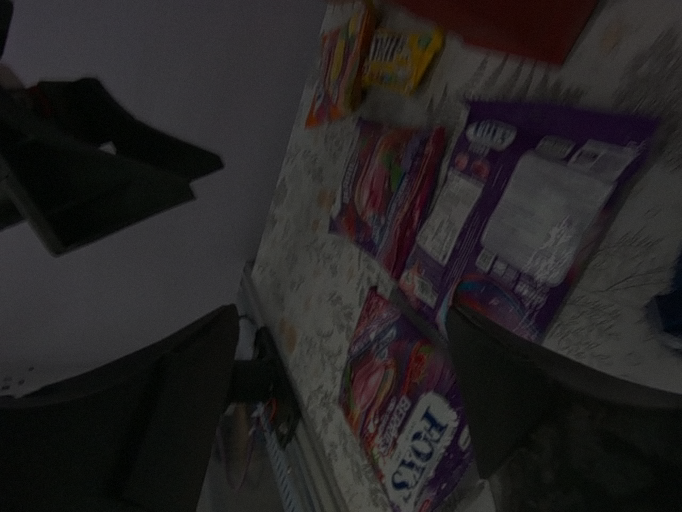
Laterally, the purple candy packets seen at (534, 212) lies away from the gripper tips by 11.0 centimetres right.
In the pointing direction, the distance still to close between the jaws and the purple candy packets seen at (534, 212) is 9.4 centimetres.
